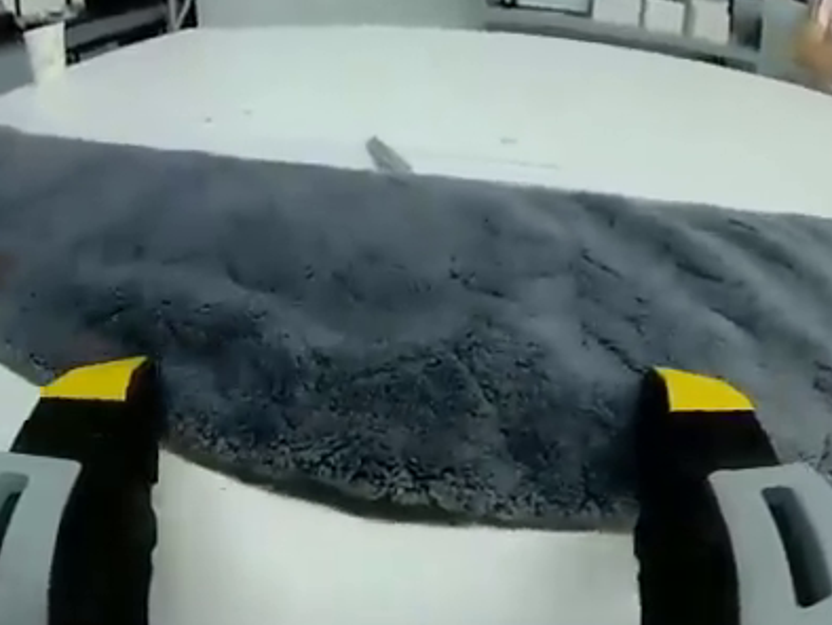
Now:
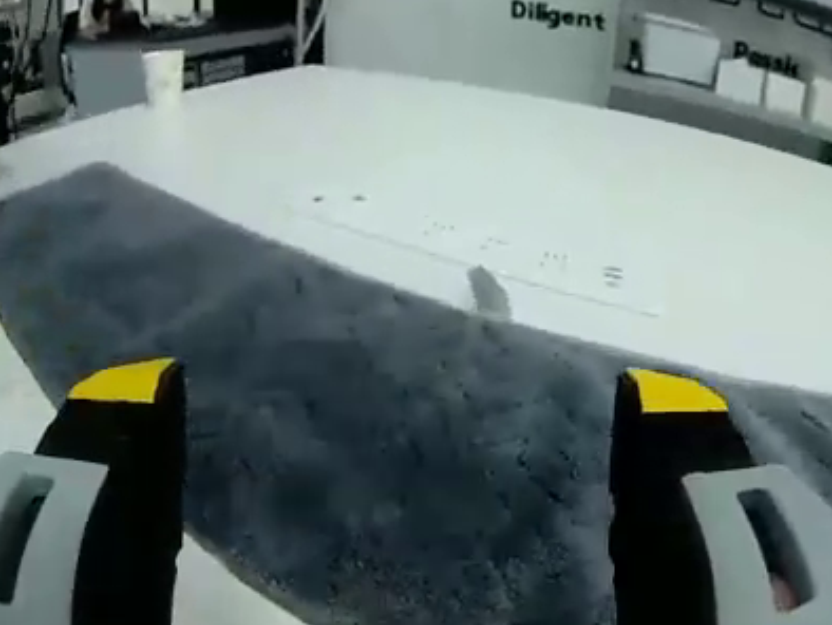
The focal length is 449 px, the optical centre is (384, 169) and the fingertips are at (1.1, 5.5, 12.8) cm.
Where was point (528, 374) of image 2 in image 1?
[443, 207]
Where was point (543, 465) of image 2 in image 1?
[479, 273]
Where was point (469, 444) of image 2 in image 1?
[395, 267]
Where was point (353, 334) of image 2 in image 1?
[260, 204]
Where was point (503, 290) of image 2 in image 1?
[402, 156]
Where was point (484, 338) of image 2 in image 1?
[391, 186]
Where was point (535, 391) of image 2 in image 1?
[452, 218]
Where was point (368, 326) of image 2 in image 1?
[273, 195]
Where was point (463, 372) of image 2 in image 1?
[375, 214]
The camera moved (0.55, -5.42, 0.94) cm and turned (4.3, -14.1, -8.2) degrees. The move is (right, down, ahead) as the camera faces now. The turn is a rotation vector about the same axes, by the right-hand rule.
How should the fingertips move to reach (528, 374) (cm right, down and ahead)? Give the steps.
Match in image 1: (443, 207)
Lens distortion: too large to triangulate
Depth by eye ~ 18.5 cm
Right of the camera ~ 6.7 cm
Down from the camera ~ 9.5 cm
Offset = (right, down, depth) - fingertips = (6.7, 9.5, 18.5) - (1.1, 5.5, 12.8) = (5.6, 4.0, 5.7) cm
Between the fingers? no
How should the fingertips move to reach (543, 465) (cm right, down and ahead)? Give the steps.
Match in image 1: (479, 273)
Lens distortion: too large to triangulate
Depth by eye ~ 13.6 cm
Right of the camera ~ 6.0 cm
Down from the camera ~ 11.3 cm
Offset = (right, down, depth) - fingertips = (6.0, 11.3, 13.6) - (1.1, 5.5, 12.8) = (4.9, 5.8, 0.8) cm
Between the fingers? no
